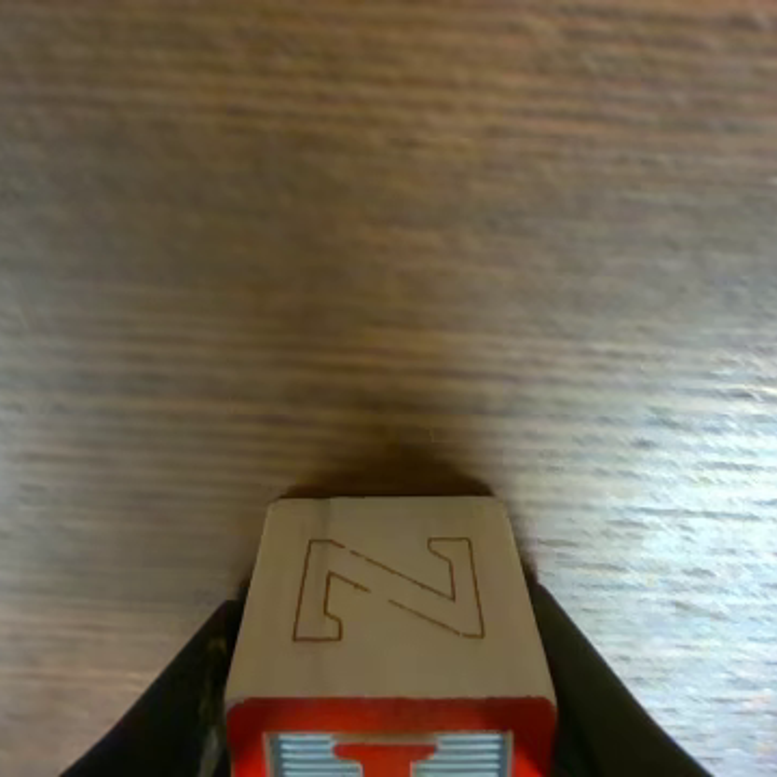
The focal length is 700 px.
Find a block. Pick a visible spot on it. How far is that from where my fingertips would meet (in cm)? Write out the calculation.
Where the fingertips would meet: at (359, 639), depth: about 9.5 cm
Block: at (391, 680), depth: about 6.3 cm
Forward = object depth - fingertip depth = 6.3 - 9.5 = -3.2 cm
Right of the fingertips: about 0.3 cm
Down from the fingertips: about -0.8 cm
Total distance = sqrt(forward^2 + right^2 + down^2) = sqrt((-3.2)^2 + 0.3^2 + (-0.8)^2) = 3.3 cm
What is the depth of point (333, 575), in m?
0.074
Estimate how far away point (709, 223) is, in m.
0.074
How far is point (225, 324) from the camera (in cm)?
7.9
